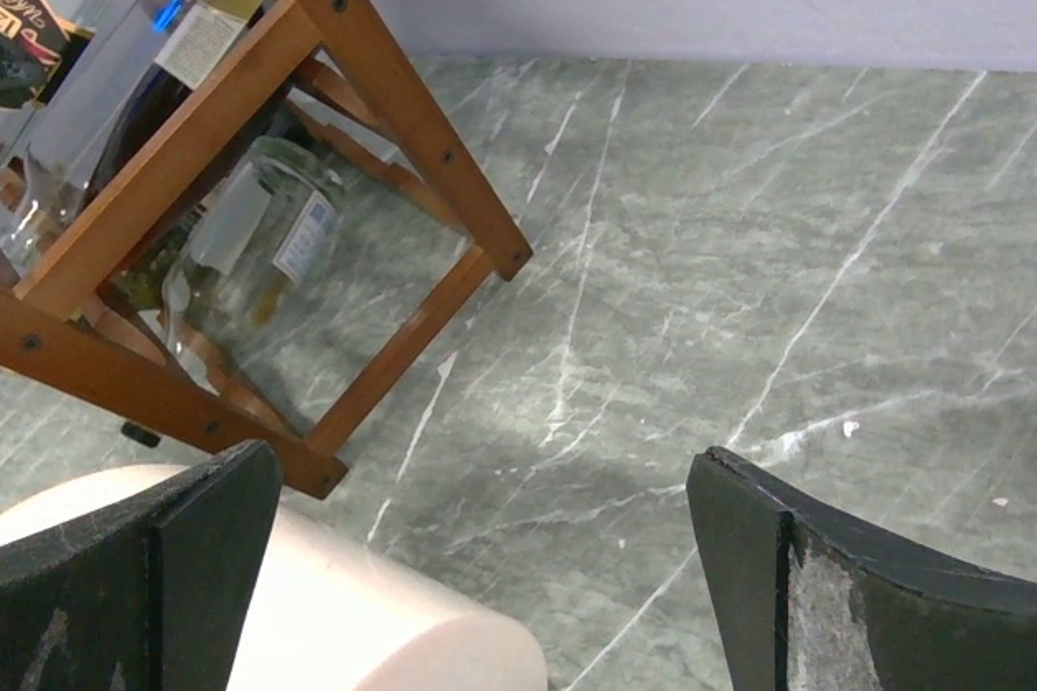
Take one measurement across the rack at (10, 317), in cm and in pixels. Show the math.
Actual size ≈ 24.4 cm
Edges: (51, 387), (452, 129)
Size in the image = √((452 − 51)² + (387 − 129)²) = 477 px
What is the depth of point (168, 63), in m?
0.435
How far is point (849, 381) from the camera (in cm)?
40.1
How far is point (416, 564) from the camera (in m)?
0.458
